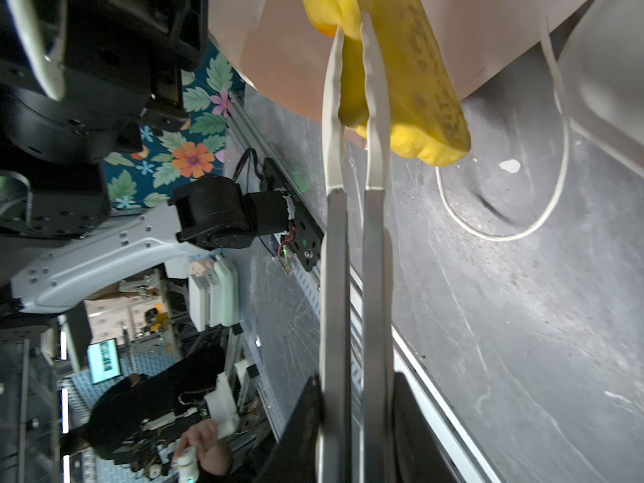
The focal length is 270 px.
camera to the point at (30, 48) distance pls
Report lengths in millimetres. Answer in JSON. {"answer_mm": 103}
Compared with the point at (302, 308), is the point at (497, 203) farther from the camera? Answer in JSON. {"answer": false}
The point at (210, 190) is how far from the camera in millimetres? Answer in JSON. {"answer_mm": 362}
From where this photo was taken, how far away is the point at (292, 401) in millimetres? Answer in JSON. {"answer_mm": 581}
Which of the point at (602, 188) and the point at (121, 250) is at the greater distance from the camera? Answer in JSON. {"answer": "point at (121, 250)"}
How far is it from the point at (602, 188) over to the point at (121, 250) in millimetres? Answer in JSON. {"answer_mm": 442}
